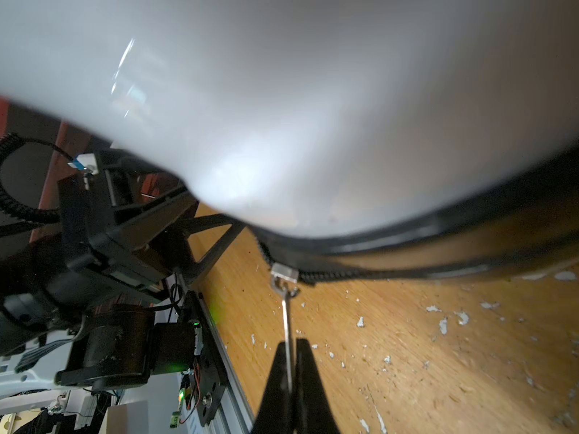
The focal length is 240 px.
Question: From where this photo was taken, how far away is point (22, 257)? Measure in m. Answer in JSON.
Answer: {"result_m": 0.145}

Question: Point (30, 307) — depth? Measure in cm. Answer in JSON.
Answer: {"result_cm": 14.0}

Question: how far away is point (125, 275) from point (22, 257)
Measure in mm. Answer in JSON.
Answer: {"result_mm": 66}

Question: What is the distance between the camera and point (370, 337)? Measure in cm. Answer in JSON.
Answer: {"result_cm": 18.0}

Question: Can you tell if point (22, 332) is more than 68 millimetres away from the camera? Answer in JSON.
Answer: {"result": true}

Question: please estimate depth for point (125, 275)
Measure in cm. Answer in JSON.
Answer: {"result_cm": 14.6}

